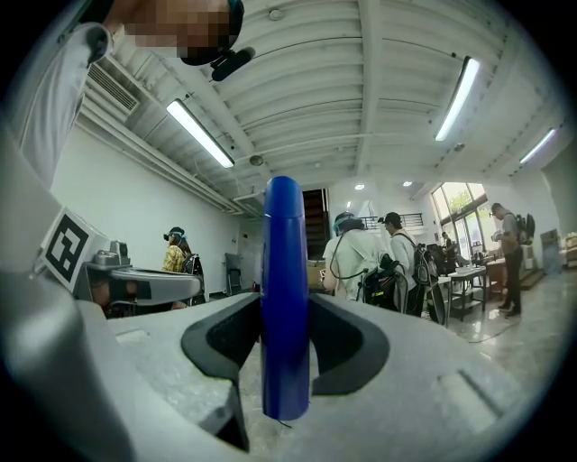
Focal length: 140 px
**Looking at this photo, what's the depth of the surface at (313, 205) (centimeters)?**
328.0

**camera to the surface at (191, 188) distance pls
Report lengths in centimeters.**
259.9

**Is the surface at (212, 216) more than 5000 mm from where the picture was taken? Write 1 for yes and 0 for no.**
0

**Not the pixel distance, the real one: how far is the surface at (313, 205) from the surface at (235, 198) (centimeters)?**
186.1

